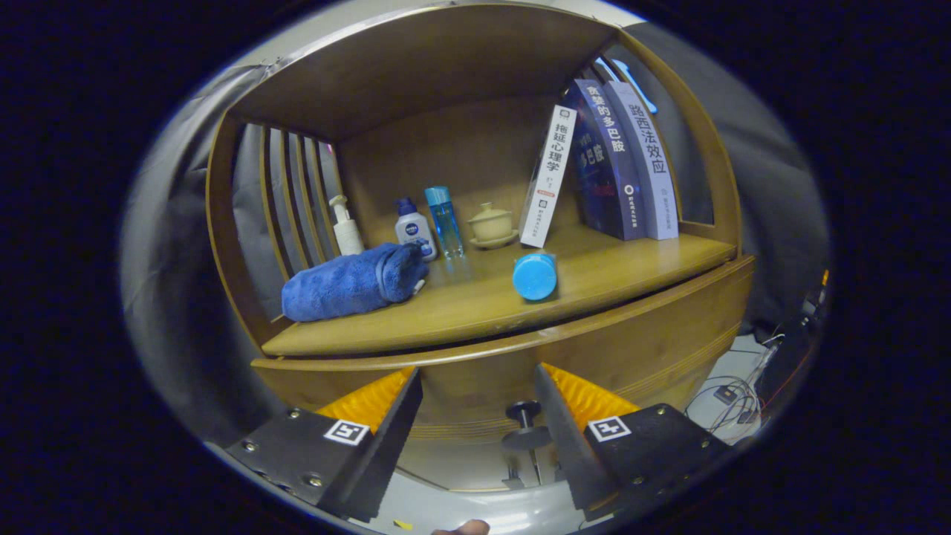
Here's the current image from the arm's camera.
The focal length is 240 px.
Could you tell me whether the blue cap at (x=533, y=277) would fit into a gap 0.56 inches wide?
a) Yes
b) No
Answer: b)
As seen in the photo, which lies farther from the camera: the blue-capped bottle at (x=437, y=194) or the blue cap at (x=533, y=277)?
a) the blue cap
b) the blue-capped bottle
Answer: b)
